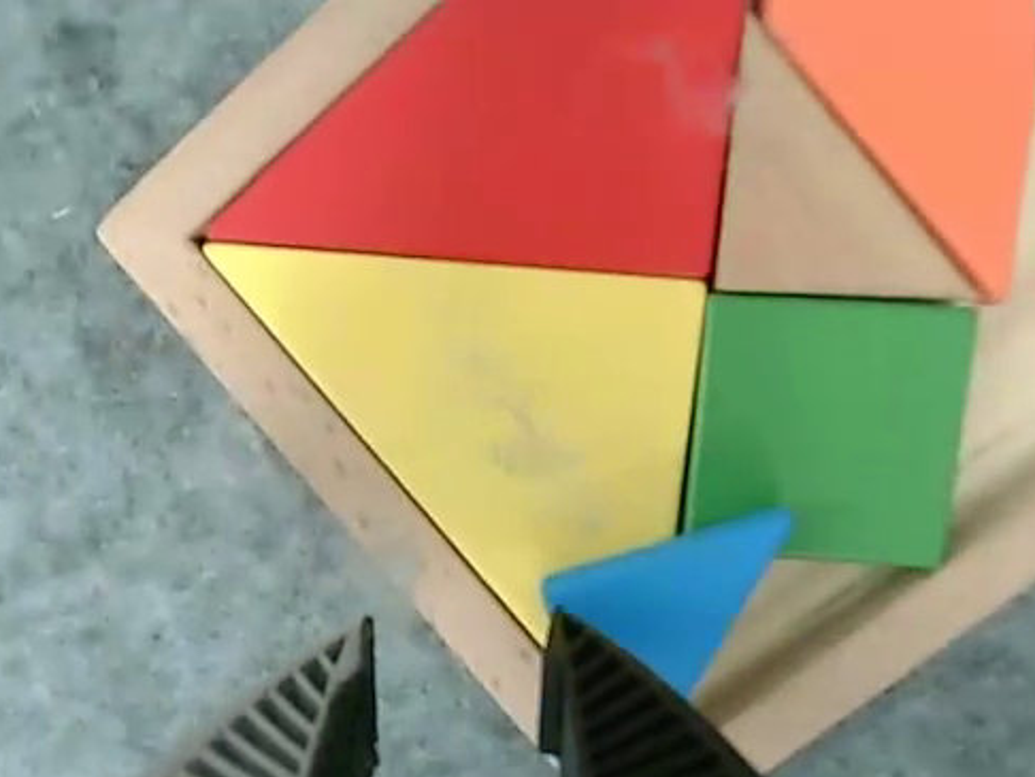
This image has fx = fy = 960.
The big yellow triangle located at (484, 394) lies at roughly 13 cm from the camera.
The big red triangle located at (505, 128) lies at roughly 13 cm from the camera.
The small blue triangle located at (676, 597) lies at roughly 13 cm from the camera.
The green square lies at roughly 13 cm from the camera.
The width of the green square is 4 cm.
